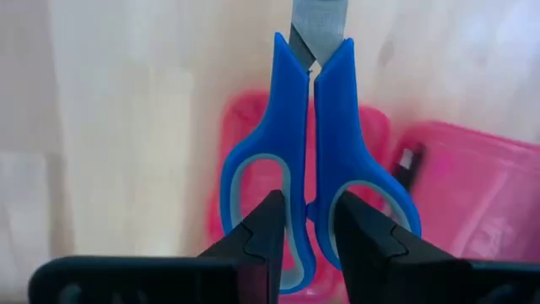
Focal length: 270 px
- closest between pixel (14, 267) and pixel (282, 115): pixel (282, 115)
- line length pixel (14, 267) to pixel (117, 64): 21.4 cm
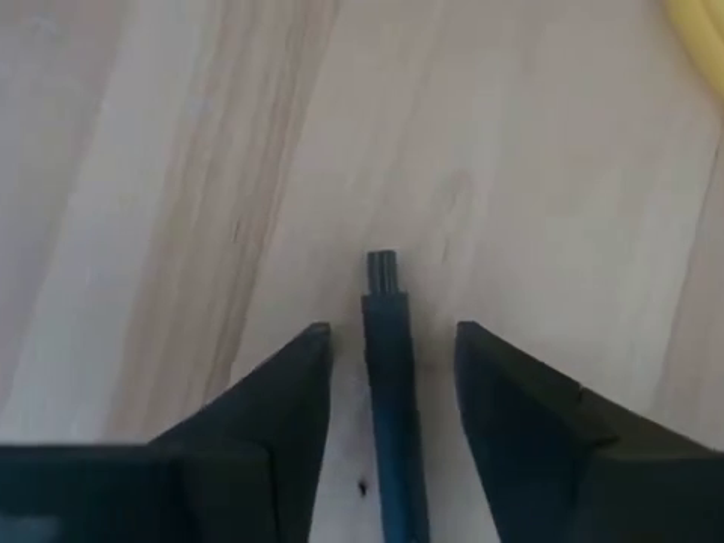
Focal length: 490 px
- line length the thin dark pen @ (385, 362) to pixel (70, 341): 6.2 cm
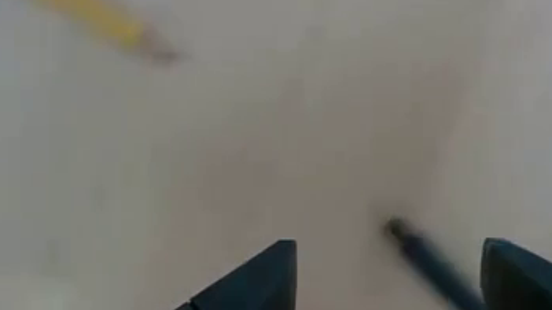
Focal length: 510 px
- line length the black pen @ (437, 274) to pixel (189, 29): 11.5 cm
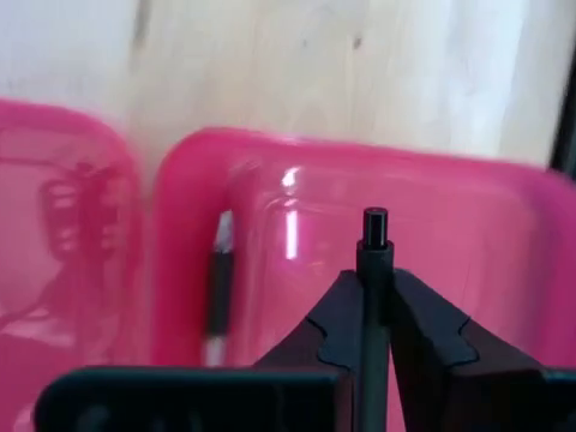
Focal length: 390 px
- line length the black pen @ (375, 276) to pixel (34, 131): 13.3 cm
